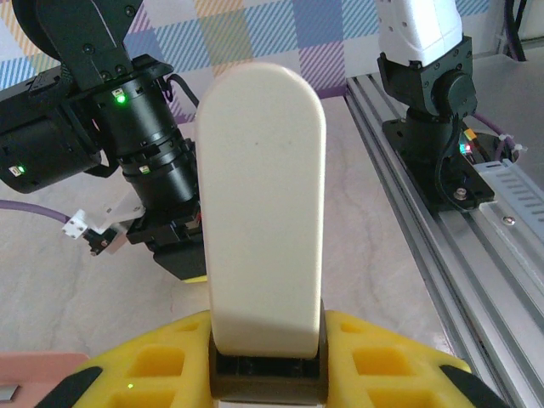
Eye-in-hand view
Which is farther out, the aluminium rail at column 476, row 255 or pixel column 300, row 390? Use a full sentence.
When the aluminium rail at column 476, row 255 and pixel column 300, row 390 are compared by camera distance, the farther is the aluminium rail at column 476, row 255.
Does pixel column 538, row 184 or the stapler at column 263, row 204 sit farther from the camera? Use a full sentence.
Between pixel column 538, row 184 and the stapler at column 263, row 204, the one lying at greater depth is pixel column 538, row 184.
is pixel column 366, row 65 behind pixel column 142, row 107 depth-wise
yes
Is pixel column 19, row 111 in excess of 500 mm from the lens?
no
